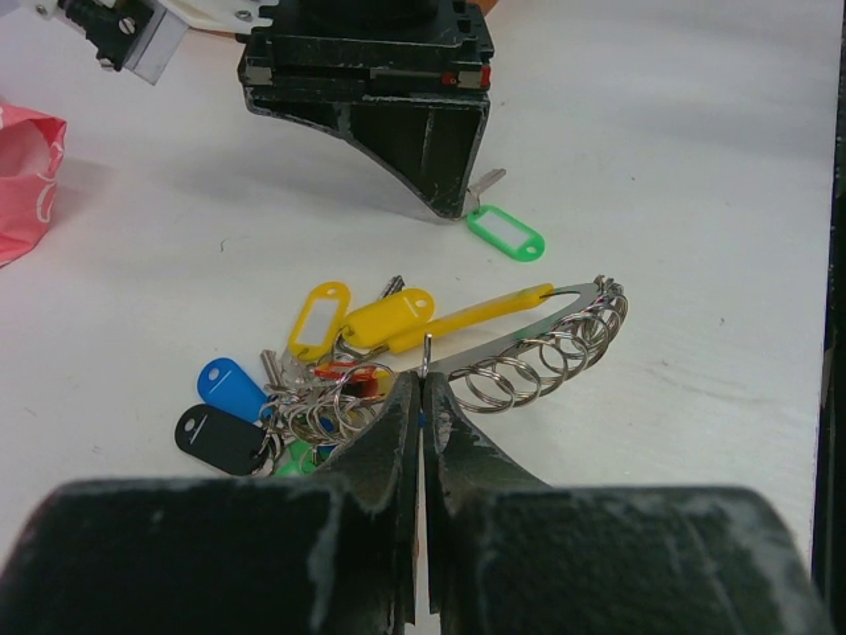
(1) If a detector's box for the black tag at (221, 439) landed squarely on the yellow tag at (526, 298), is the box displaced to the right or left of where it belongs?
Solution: right
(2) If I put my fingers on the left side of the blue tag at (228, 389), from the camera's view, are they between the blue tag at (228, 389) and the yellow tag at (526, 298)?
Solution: no
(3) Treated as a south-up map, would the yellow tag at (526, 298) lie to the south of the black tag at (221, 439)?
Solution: yes
